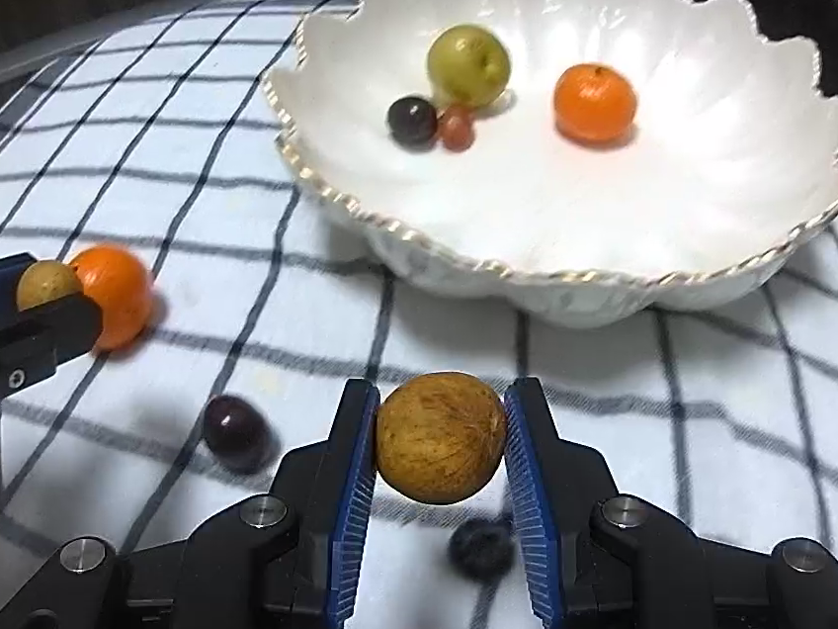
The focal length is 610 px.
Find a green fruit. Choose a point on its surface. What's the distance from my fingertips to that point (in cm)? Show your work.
Where the fingertips would meet: pixel (445, 401), depth ≈ 12.9 cm
Green fruit: pixel (467, 61), depth ≈ 32.4 cm
Ahead = object depth - fingertip depth = 32.4 - 12.9 = 19.5 cm
Right of the fingertips ≈ 1.4 cm
Down from the fingertips ≈ -13.0 cm
Distance = sqrt(ahead^2 + right^2 + down^2) = sqrt(19.5^2 + 1.4^2 + (-13.0)^2) = 23.5 cm
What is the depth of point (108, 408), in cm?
21.9
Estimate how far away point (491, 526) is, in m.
0.176
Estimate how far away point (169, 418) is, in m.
0.218
